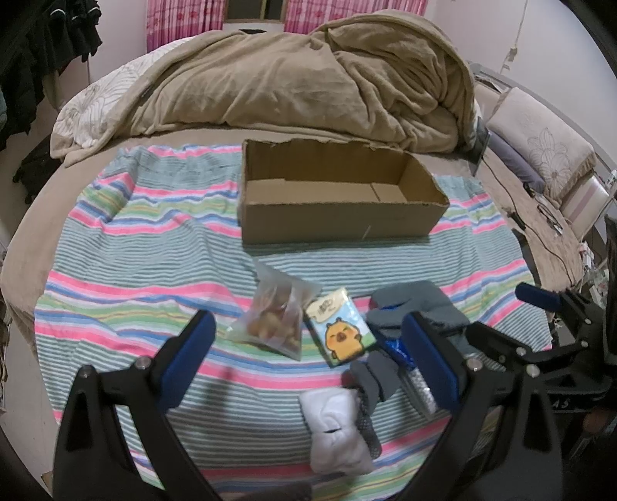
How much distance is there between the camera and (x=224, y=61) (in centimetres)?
42.8

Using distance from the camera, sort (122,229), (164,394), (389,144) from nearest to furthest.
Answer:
(164,394) → (122,229) → (389,144)

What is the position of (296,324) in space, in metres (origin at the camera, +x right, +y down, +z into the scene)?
(-0.009, 0.067, 0.205)

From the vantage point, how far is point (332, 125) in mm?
498

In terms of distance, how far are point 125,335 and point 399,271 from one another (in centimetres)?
29.4

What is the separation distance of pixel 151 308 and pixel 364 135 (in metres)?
0.559

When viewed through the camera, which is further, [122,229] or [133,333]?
[122,229]

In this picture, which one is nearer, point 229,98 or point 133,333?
point 133,333

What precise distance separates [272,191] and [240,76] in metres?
0.328

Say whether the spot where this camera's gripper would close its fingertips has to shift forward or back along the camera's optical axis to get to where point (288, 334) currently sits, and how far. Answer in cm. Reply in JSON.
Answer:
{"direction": "forward", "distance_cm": 7.1}

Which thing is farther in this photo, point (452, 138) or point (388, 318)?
point (452, 138)

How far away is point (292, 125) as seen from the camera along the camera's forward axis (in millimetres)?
497

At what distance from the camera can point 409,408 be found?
0.196m

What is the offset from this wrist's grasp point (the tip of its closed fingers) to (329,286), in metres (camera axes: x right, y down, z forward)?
(0.024, 0.005, 0.117)

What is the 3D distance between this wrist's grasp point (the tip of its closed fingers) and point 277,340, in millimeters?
88

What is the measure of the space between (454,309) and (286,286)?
0.606 ft

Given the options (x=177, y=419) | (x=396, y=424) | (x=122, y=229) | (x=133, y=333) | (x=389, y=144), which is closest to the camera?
(x=177, y=419)

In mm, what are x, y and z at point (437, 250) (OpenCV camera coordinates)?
(188, 2, 305)

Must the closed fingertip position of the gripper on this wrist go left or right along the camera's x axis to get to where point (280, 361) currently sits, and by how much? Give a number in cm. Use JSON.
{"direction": "left", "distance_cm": 2.5}

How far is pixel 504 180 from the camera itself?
2.265 feet

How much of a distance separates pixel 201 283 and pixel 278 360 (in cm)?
10.3

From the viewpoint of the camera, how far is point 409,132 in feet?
1.699

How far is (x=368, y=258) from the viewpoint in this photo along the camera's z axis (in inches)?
10.74

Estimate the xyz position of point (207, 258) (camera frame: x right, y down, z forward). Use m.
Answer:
(-0.097, 0.009, 0.216)

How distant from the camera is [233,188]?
0.312 metres

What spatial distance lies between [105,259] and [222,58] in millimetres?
546

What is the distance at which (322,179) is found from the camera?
340mm
